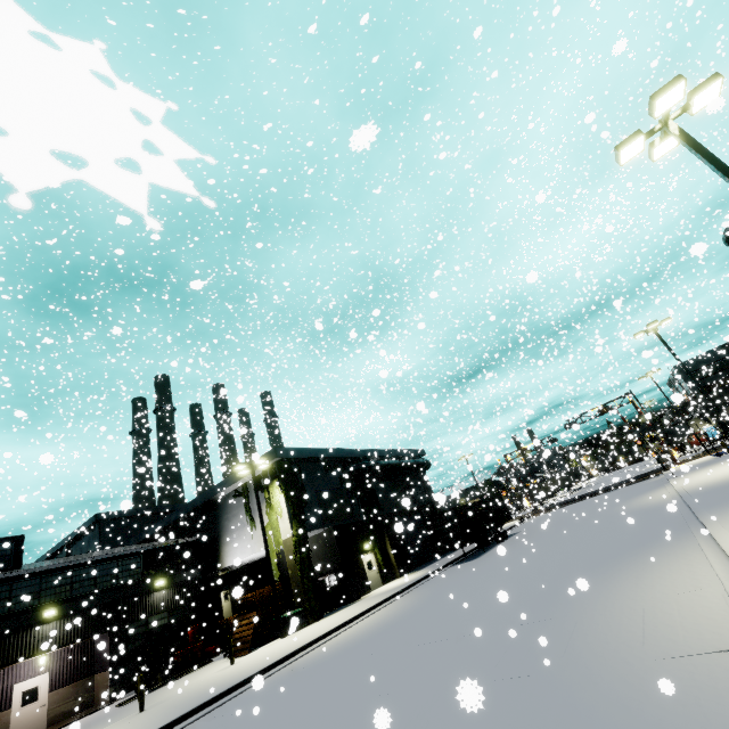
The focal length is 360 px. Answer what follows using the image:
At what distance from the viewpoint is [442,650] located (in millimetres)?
9586

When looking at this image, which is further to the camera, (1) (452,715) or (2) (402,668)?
(2) (402,668)

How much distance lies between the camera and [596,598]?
929cm

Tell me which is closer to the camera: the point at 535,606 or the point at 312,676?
the point at 535,606

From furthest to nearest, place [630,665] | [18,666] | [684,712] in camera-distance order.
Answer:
1. [18,666]
2. [630,665]
3. [684,712]

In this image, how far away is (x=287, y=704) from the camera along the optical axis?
9.86 metres

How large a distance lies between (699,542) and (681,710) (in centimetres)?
841

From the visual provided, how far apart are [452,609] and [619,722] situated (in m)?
10.1

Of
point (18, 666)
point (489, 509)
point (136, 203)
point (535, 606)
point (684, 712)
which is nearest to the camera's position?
point (136, 203)

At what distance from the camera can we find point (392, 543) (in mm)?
30438

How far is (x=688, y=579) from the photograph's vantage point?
8.36 m

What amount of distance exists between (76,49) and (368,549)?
105 ft

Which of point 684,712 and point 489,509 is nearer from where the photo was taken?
point 684,712

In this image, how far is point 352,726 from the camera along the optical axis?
7.20m

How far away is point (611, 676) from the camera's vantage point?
223 inches

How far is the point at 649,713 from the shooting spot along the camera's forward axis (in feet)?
14.9

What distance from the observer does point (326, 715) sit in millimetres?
8148

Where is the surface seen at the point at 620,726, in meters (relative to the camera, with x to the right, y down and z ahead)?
(3.17, 4.48, 4.52)

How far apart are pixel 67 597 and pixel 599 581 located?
27.4 meters

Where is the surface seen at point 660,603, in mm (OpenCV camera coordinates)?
(6193, 5000, 7637)

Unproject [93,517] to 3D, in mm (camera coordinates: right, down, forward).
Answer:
(-30406, 17220, 40969)

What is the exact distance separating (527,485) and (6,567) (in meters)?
58.2

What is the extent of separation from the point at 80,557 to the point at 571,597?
2966cm
